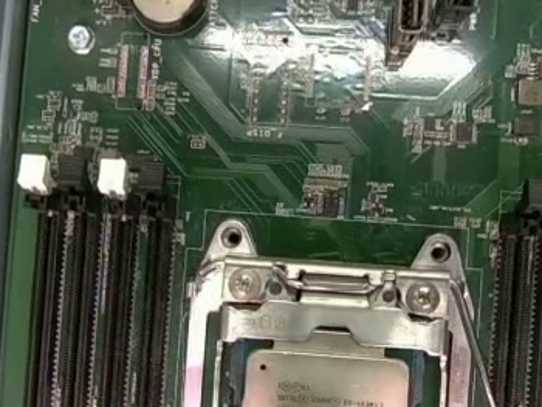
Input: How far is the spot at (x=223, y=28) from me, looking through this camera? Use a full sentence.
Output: The spot at (x=223, y=28) is at a depth of 17.4 centimeters.
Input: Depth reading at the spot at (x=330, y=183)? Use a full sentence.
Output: Along the camera's viewing axis, the spot at (x=330, y=183) is 16.8 centimeters out.
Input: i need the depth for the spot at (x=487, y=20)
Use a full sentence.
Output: In camera coordinates, the spot at (x=487, y=20) has a depth of 17.1 centimeters.
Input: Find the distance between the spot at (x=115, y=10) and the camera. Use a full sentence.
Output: Relative to the camera, the spot at (x=115, y=10) sits at a depth of 17.6 centimeters.
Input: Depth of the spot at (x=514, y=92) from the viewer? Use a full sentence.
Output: The spot at (x=514, y=92) lies at roughly 16.8 centimeters from the camera.
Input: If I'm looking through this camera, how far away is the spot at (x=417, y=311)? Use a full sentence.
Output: The camera sees the spot at (x=417, y=311) at a depth of 15.7 centimeters.
